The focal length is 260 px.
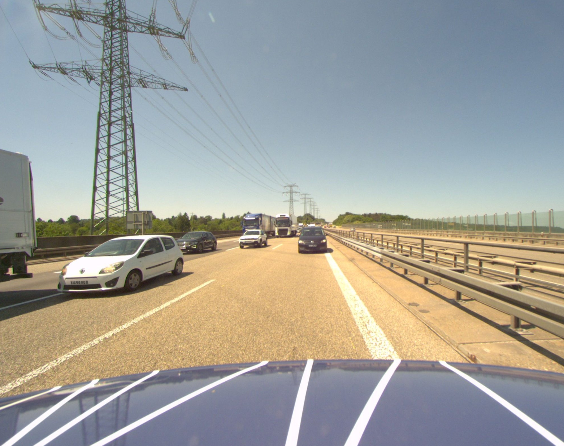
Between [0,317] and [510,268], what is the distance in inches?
463

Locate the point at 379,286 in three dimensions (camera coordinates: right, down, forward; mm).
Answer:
(2617, 1683, 6558)

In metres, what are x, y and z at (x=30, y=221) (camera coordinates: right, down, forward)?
(-6.59, -0.04, 7.66)

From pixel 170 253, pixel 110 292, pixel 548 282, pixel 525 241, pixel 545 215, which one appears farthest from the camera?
pixel 525 241

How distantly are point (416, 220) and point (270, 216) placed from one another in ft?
117

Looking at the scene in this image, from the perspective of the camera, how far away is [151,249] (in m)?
8.81

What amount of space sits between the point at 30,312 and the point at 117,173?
6342 cm

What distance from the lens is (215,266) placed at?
12.3 m

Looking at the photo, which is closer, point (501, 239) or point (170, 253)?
point (170, 253)

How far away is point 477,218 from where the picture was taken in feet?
114

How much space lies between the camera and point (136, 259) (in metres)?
7.54

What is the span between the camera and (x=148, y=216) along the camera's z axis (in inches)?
1044

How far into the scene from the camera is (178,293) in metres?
7.31

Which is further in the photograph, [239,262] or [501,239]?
[501,239]

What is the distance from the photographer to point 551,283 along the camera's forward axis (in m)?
4.85

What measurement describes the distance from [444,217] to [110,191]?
2714 inches

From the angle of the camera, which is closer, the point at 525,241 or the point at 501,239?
the point at 525,241

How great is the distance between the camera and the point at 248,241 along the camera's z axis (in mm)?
21303

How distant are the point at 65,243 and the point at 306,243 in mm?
16240

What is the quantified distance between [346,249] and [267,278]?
9801mm

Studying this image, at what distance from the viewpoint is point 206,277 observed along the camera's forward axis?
31.8ft

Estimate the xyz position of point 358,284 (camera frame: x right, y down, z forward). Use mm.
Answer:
(2271, 1776, 7200)

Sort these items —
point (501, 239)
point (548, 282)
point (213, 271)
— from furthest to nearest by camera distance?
point (501, 239) → point (213, 271) → point (548, 282)
